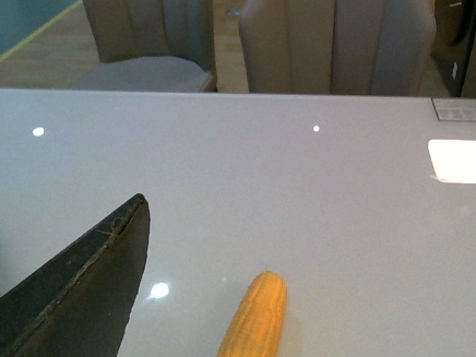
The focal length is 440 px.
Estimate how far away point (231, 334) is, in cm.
36.3
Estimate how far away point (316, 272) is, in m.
0.489
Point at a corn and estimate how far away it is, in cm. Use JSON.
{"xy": [251, 324], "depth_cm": 37.1}
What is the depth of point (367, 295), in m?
0.464
